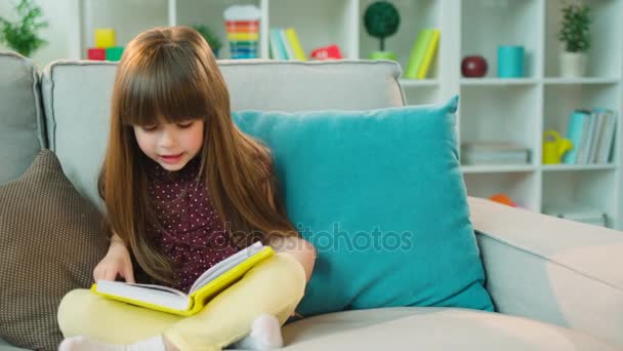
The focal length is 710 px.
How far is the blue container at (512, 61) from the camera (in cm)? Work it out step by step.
Edge pixels: (511, 45), (511, 78)
True size ~ 14.1 cm
Size in pixels = 78 - 45 = 33 px
Depth = focal length * true size / size in pixels = 710 * 14.1 / 33 = 303.4 cm
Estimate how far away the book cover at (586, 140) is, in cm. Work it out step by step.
Edge pixels: (592, 111), (581, 164)
True size ~ 23.9 cm
Size in pixels = sqrt((592 - 581)**2 + (164 - 111)**2) = 54 px
Depth = focal length * true size / size in pixels = 710 * 23.9 / 54 = 314.2 cm
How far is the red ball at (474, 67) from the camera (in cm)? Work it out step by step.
Edge pixels: (460, 66), (488, 66)
True size ~ 11.9 cm
Size in pixels = 488 - 460 = 28 px
Depth = focal length * true size / size in pixels = 710 * 11.9 / 28 = 301.8 cm
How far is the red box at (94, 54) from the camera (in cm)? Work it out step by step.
Edge pixels: (86, 54), (105, 54)
True size ~ 7.3 cm
Size in pixels = 105 - 86 = 19 px
Depth = focal length * true size / size in pixels = 710 * 7.3 / 19 = 272.8 cm
